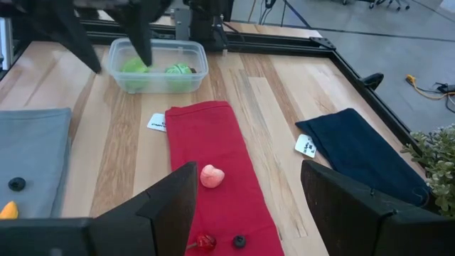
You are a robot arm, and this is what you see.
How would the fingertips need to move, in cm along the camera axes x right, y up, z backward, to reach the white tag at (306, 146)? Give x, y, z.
[12.5, -1.2, -29.2]

